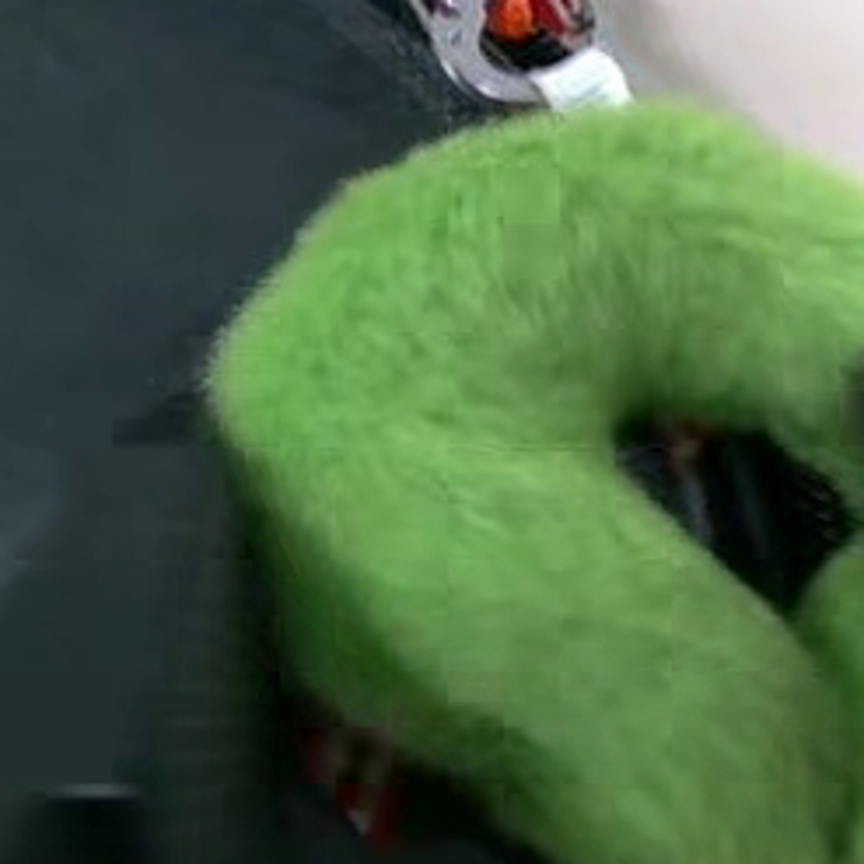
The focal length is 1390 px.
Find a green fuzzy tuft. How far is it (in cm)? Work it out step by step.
Location: (529, 288)
Edges: (524, 837), (730, 121)
Size in the image = √((730 − 524)² + (837 − 121)²) = 745 px
Physical size ≈ 5.4 cm
Distance from the camera = focal length × physical size / size in the image = 1390 × 5.4 / 745 = 10.1 cm
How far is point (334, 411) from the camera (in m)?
0.090
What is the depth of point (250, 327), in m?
0.097
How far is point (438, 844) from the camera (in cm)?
9.6
